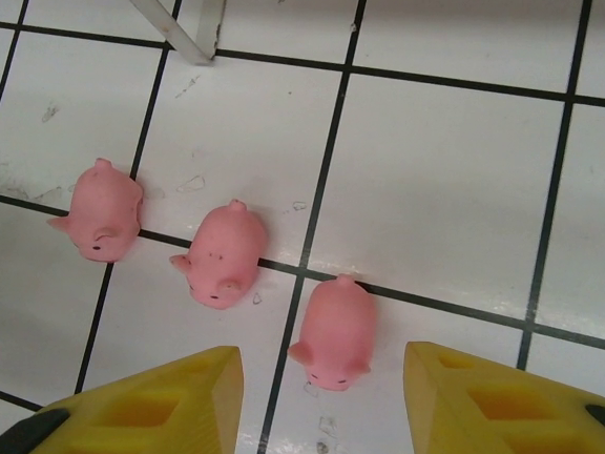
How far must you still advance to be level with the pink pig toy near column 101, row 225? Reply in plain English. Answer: In the gripper's forward direction, the gap from the tips to the pink pig toy near column 101, row 225 measures 9.9 centimetres.
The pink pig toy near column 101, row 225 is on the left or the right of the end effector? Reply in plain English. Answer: To center on the pink pig toy near column 101, row 225, the arm must translate left.
